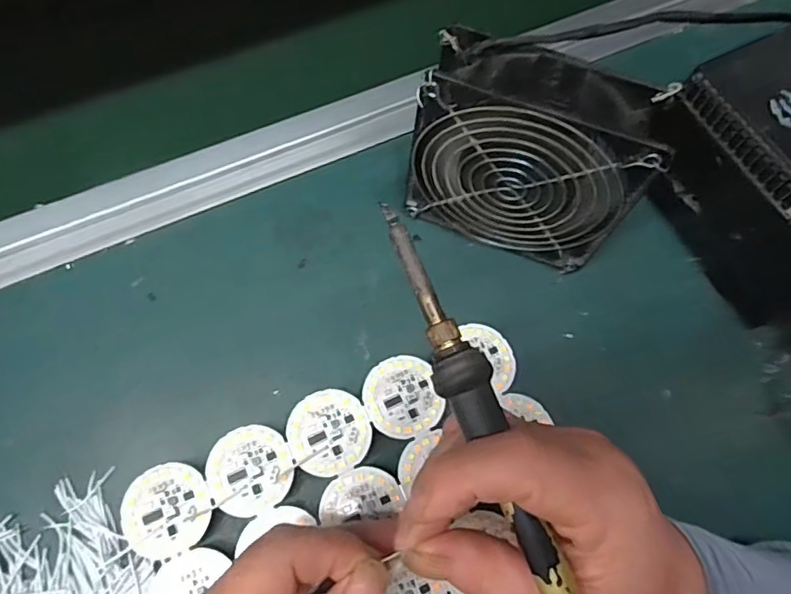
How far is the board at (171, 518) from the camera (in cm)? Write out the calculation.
Edge pixels: (165, 463), (165, 560)
True size ≈ 5.0 cm
Size in the image = 560 - 463 = 97 px
Focal length ≈ 540 px
Distance from the camera = focal length · true size / size in the image = 540 · 5.0 / 97 = 27.8 cm
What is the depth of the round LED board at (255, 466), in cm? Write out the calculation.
Edge pixels: (250, 425), (250, 519)
True size ≈ 4.9 cm
Size in the image = 519 - 425 = 94 px
Distance from the camera = focal length · true size / size in the image = 540 · 4.9 / 94 = 28.1 cm
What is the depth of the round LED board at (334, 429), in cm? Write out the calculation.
Edge pixels: (328, 389), (328, 479)
True size ≈ 4.8 cm
Size in the image = 479 - 389 = 90 px
Distance from the camera = focal length · true size / size in the image = 540 · 4.8 / 90 = 28.8 cm
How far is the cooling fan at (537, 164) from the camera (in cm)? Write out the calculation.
Edge pixels: (419, 87), (662, 171)
True size ≈ 14.4 cm
Size in the image = √((662 - 419)² + (171 - 87)²) = 257 px
Distance from the camera = focal length · true size / size in the image = 540 · 14.4 / 257 = 30.3 cm
